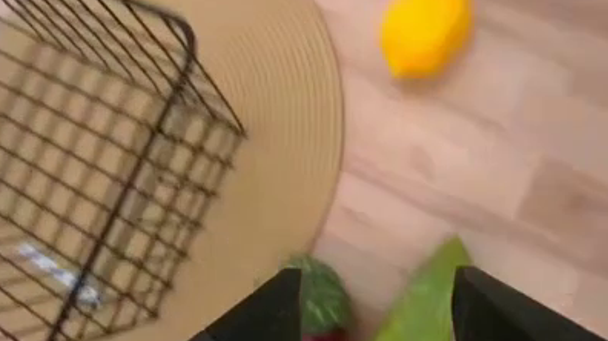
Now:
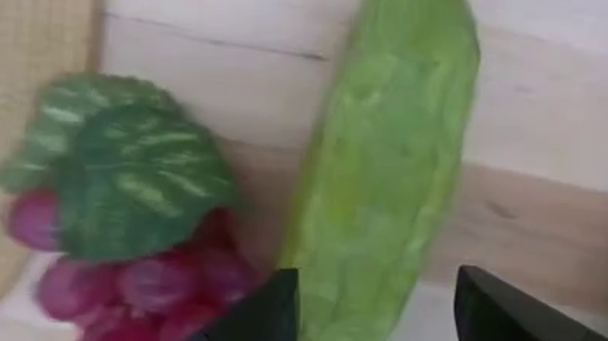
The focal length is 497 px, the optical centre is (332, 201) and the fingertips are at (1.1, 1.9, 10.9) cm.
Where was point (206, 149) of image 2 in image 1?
[343, 301]
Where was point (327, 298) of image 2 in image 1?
out of view
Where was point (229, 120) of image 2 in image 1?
[358, 291]
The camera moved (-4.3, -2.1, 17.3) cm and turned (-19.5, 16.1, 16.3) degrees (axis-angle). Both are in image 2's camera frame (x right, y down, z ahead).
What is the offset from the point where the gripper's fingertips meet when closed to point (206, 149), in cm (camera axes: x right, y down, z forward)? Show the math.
Same point in image 1: (343, 301)
Lens distortion: small
With the camera's turn undone = (343, 301) rotated by (19.5, -16.1, -16.3) degrees = (206, 145)
Parallax in y = 145 - 149 = -4 px, too small to triangulate
Depth ≈ 14.5 cm
Right of the camera = (x - centre x) * depth / focal length = (206 - 332) * 14.5 / 497 = -3.7 cm
Down from the camera = (y - centre y) * depth / focal length = (149 - 201) * 14.5 / 497 = -1.5 cm
Offset = (right, down, depth) - fingertips = (-3.7, -1.5, 14.5) - (1.1, 1.9, 10.9) = (-4.8, -3.4, 3.6) cm
Would the fingertips close on that exact spot? no
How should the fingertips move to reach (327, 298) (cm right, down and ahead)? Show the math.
Same point in image 1: out of view, so can't triangulate
Depth ≈ 13.7 cm
Right of the camera = (x - centre x) * depth / focal length = (327 - 332) * 13.7 / 497 = -0.1 cm
Down from the camera = (y - centre y) * depth / focal length = (298 - 201) * 13.7 / 497 = 2.7 cm
Offset = (right, down, depth) - fingertips = (-0.1, 2.7, 13.7) - (1.1, 1.9, 10.9) = (-1.2, 0.8, 2.8) cm
Would the fingertips close on that exact spot? no
